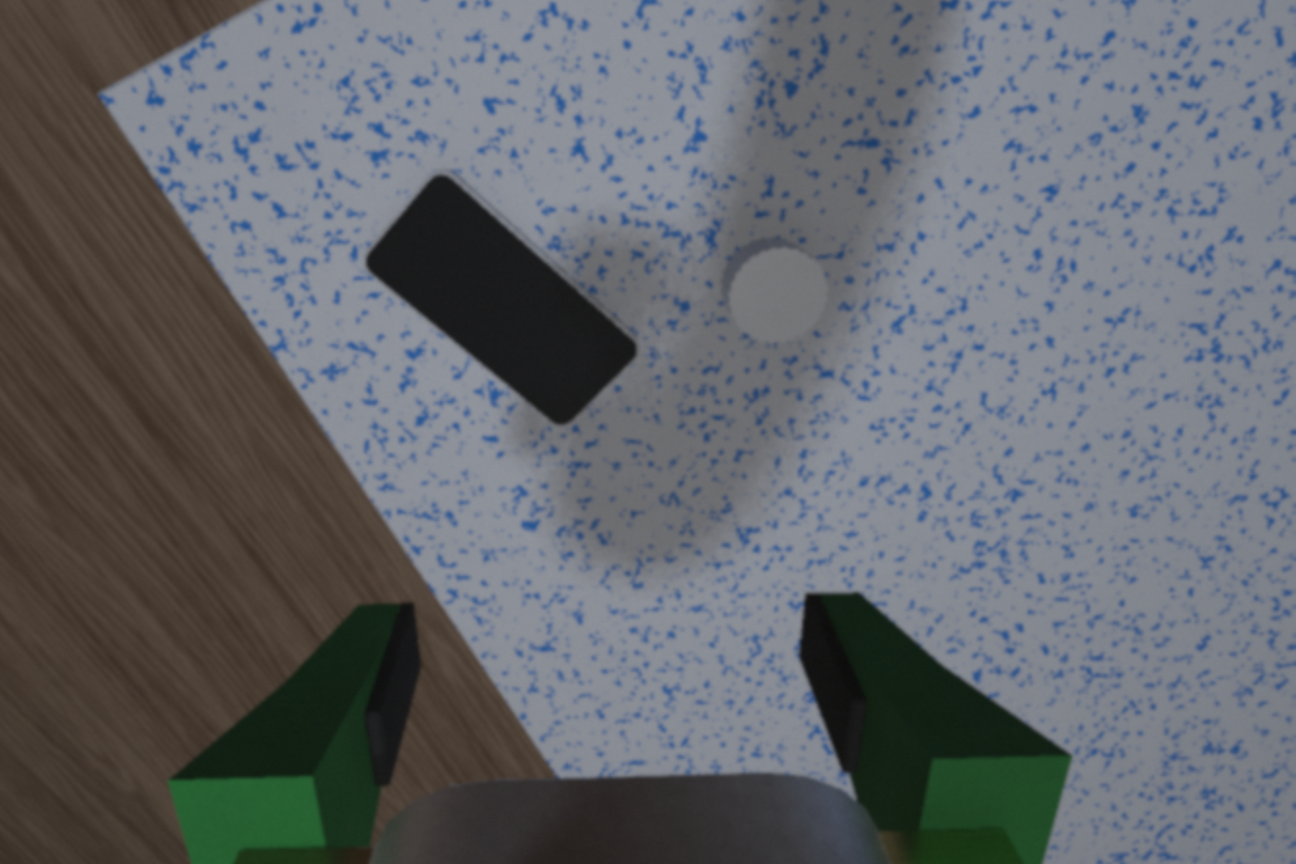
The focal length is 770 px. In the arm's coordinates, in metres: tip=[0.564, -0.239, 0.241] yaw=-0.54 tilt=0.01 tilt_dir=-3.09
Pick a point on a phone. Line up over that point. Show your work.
Phone: at (501, 298)
Going straight down, the gripper lands at: (592, 251)
Offset right in the picture: about -0.049 m
Offset up in the picture: about -0.023 m
Picture right, in the arm's axes = (cos(yaw), sin(yaw)) = (cos(-0.54), sin(-0.54)) = (0.858, -0.514)
Picture up, in the arm's axes = (-sin(yaw), cos(yaw)) = (0.514, 0.858)
Move = offset right * picture right + offset up * picture up = -0.049 * (0.858, -0.514) + (-0.023) * (0.514, 0.858) = (-0.054, 0.005) m
Goal = tip + move = (0.564, -0.239) + (-0.054, 0.005) = (0.510, -0.234) m
Length of the move = sqrt((-0.054)^2 + 0.005^2) = 0.054 m
Lined up to begin with (within 0.02 m)? 0.054 >= 0.02, so no
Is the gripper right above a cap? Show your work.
Cap: at (773, 290)
Going straight down, the gripper lands at: (592, 251)
Offset right in the picture: about 0.094 m
Offset up in the picture: about -0.017 m
Picture right, in the arm's axes = (cos(yaw), sin(yaw)) = (cos(-0.54), sin(-0.54)) = (0.858, -0.514)
Picture up, in the arm's axes = (-sin(yaw), cos(yaw)) = (0.514, 0.858)
Move = offset right * picture right + offset up * picture up = 0.094 * (0.858, -0.514) + (-0.017) * (0.514, 0.858) = (0.072, -0.063) m
Goal = tip + move = (0.564, -0.239) + (0.072, -0.063) = (0.636, -0.302) m
Length of the move = sqrt(0.072^2 + (-0.063)^2) = 0.096 m
Lined up (within 0.02 m)? 0.096 >= 0.02, so no
